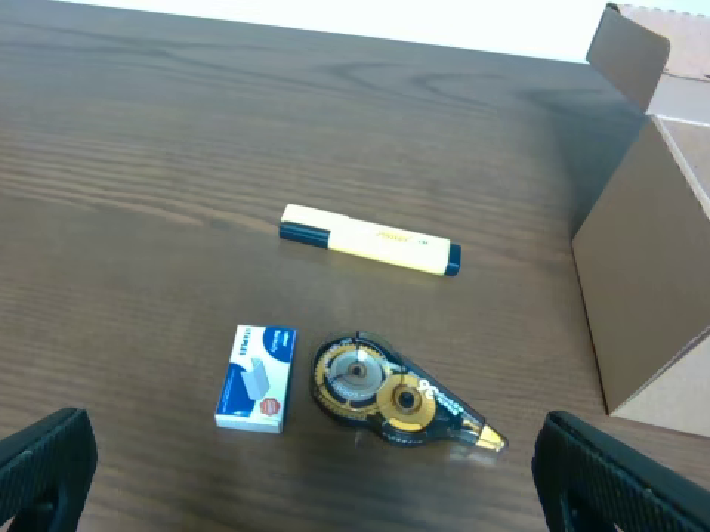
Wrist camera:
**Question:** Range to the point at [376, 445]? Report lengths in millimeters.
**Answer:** 228 mm.

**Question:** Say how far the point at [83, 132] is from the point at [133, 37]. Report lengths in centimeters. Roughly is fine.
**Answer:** 19 cm.

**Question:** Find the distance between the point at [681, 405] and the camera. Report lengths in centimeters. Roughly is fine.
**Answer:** 24 cm.

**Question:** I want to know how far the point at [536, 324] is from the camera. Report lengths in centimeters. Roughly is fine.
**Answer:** 29 cm.

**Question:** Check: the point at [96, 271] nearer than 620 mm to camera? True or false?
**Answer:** True.

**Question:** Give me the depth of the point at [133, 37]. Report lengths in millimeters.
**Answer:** 494 mm.

